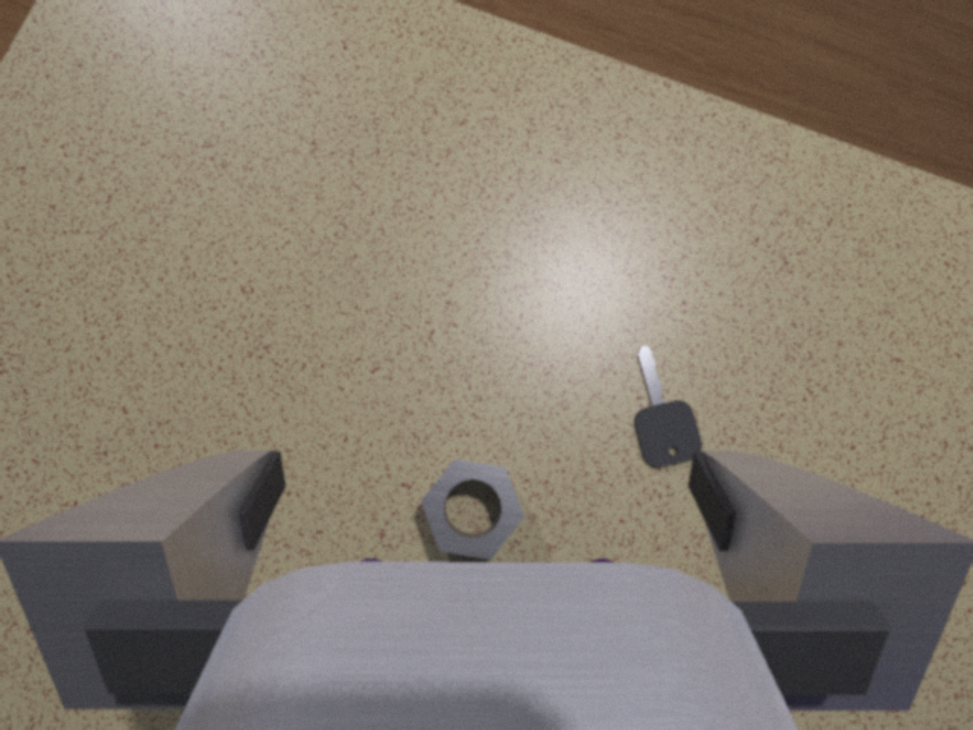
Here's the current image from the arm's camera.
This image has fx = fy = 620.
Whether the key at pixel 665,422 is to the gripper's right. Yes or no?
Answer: Yes.
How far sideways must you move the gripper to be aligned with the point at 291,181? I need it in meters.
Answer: Left 0.097 m.
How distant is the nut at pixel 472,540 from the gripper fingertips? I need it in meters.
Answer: 0.122 m.
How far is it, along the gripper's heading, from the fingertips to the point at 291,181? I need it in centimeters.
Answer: 19.0 cm.
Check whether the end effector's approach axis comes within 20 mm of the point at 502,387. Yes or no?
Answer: No.
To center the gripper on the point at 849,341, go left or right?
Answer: Right.
